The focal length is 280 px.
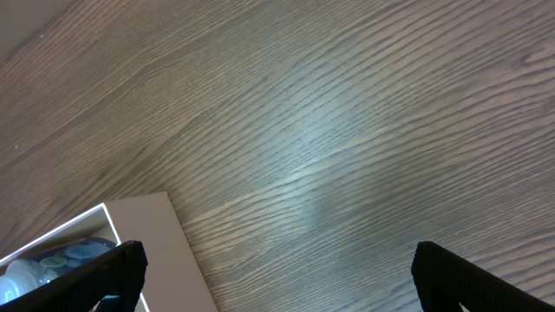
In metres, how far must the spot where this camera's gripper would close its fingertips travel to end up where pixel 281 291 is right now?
0.28

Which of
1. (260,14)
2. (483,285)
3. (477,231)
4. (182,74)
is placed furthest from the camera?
(182,74)

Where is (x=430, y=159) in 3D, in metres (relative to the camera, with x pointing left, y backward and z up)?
(-0.169, -0.304, -0.005)

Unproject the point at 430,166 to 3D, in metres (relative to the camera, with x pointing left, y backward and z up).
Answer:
(-0.169, -0.304, -0.013)

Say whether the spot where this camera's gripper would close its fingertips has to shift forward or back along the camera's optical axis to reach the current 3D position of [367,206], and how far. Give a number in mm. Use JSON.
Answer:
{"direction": "forward", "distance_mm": 223}

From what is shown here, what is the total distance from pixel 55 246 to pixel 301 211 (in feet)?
1.03

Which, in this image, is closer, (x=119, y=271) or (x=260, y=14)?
(x=119, y=271)

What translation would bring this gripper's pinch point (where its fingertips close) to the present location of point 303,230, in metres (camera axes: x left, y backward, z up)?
(-0.034, -0.239, -0.055)

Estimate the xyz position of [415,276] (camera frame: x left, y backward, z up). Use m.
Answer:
(-0.048, -0.095, -0.041)

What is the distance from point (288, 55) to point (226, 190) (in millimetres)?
185

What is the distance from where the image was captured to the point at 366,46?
1.058ft

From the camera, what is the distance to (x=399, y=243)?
1.013ft

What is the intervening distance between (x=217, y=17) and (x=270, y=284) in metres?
0.35

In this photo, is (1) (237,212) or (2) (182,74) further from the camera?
(2) (182,74)

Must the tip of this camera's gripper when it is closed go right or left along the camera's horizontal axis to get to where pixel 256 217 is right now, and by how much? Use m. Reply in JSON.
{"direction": "left", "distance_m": 0.023}

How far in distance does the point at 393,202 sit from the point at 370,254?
64 millimetres

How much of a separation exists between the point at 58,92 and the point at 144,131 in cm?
16.8

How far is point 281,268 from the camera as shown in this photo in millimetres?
339

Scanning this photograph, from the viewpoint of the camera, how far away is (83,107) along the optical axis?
0.41 meters

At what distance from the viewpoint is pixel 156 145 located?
38.4 cm

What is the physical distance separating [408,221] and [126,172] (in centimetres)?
37.0

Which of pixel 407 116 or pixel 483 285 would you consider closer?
pixel 483 285

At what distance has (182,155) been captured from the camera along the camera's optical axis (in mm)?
374

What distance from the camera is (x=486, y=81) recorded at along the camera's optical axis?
0.961 ft

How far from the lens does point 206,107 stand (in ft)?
1.21

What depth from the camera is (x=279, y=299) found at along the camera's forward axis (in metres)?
0.34

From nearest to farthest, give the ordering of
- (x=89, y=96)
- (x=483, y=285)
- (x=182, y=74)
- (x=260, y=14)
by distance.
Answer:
(x=483, y=285) → (x=260, y=14) → (x=182, y=74) → (x=89, y=96)
